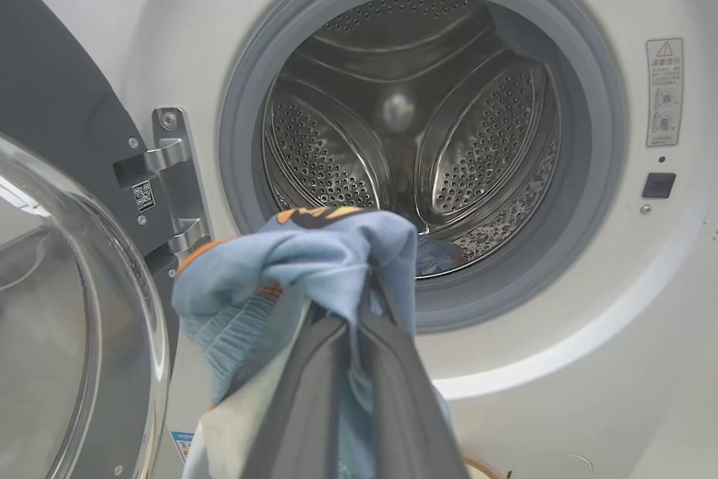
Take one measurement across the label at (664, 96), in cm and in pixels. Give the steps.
Real size ≈ 8.3 cm
Edges: (664, 146), (665, 39)
Size in the image = √((665 - 664)² + (146 - 39)²) = 107 px
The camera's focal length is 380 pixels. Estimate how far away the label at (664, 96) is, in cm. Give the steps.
Depth = focal length × real size / size in the image = 380 × 8.3 / 107 = 29.5 cm
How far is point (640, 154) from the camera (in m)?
0.310
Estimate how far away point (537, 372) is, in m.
0.388
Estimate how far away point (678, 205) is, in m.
0.321
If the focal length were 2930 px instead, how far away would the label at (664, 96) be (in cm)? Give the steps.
Depth = focal length × real size / size in the image = 2930 × 8.3 / 107 = 227.3 cm
